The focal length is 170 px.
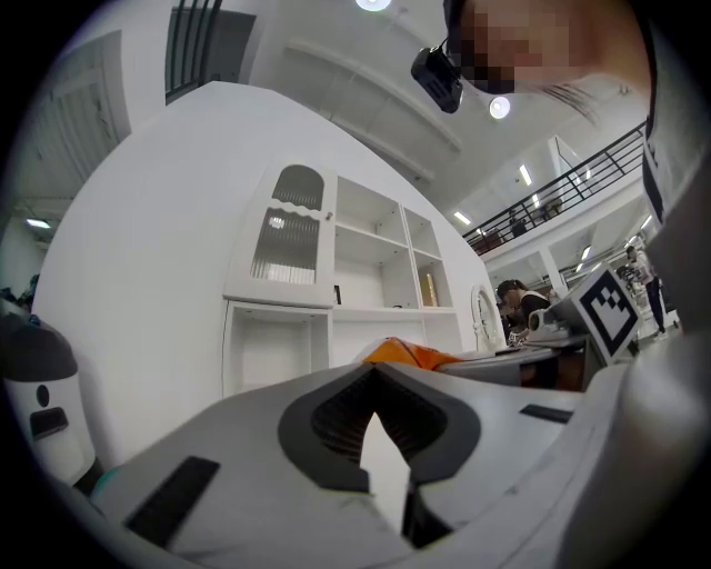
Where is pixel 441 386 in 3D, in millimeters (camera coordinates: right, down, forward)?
(38, 50, 69)

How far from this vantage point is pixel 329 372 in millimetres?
92

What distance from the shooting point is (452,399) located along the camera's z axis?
0.058m

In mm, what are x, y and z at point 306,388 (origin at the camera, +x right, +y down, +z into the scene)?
(-28, 52, 72)

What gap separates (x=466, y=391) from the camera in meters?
0.061

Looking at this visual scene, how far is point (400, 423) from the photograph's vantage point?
77 mm

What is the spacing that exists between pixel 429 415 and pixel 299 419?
0.054 m

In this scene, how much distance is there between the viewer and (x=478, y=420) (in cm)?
4.3

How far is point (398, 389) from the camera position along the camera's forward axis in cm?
8.0

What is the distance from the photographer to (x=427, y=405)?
0.061 meters

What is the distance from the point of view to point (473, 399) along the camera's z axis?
54mm

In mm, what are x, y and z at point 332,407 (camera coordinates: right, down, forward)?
(-14, 59, 68)

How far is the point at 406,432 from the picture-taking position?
0.238 ft
